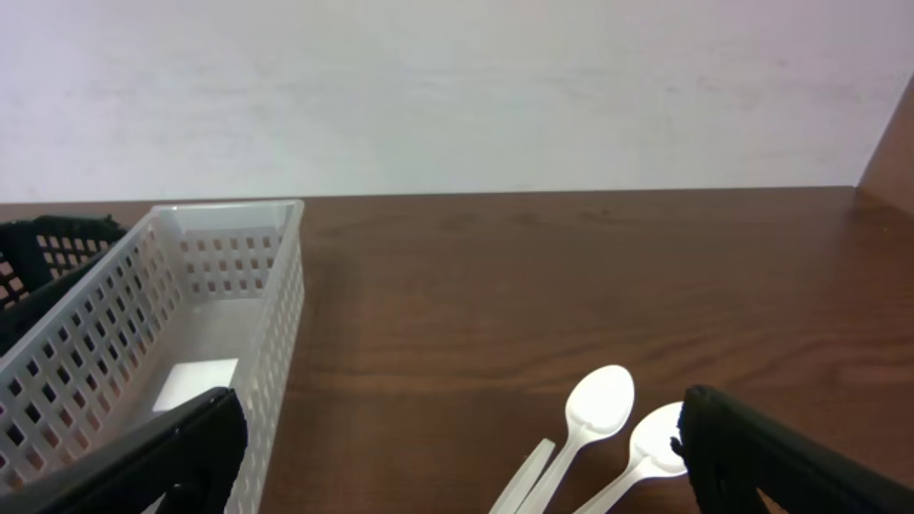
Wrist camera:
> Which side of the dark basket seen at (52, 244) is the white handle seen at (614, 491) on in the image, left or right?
Right
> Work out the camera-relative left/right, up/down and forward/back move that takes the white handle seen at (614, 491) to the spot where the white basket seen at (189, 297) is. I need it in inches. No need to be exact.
Left: 13 in / up: 4 in / forward: 6 in
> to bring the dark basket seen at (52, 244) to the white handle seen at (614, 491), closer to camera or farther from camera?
Closer
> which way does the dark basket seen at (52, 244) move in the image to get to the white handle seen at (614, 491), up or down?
Down
